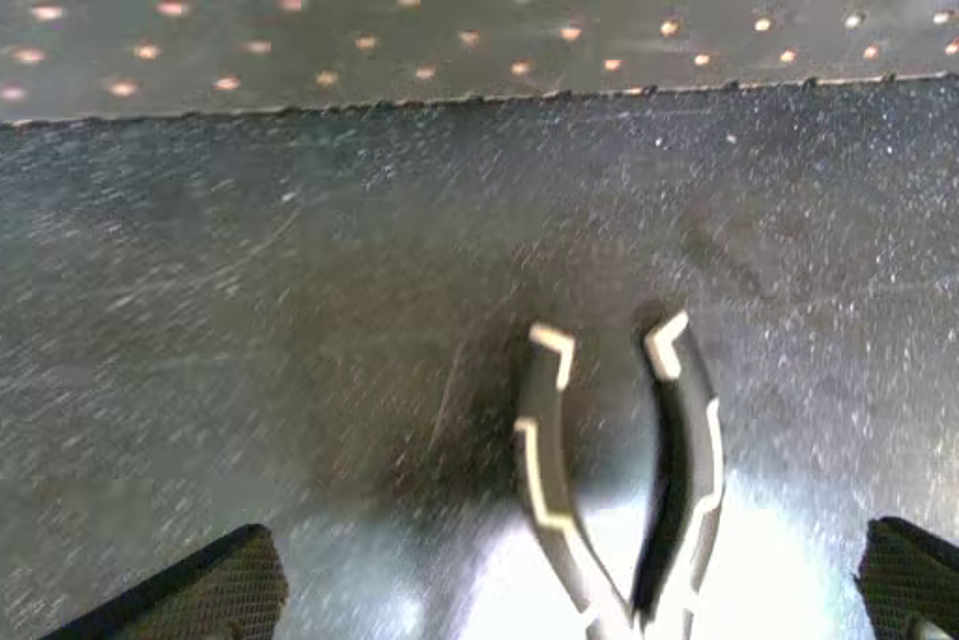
Query: Quick one: in the hand's frame, is the pliers seen at (638,633) up or down from the tool line, and how far, in cm? Tell me briefly.
Result: 7.2 cm down.
Query: How far left/right must the TCP travel to sit in line with the pliers seen at (638,633), in cm? Tell me briefly.
Result: Best guess: 1.9 cm right.
Query: Tell me whether the pegboard seen at (73,57) is left or right of the end effector. Tell me briefly.
Result: left
Query: How far past the fingertips, in the pointing direction, is the pegboard seen at (73,57), in cm? Tell me briefly.
Result: That'd be 8.3 cm.
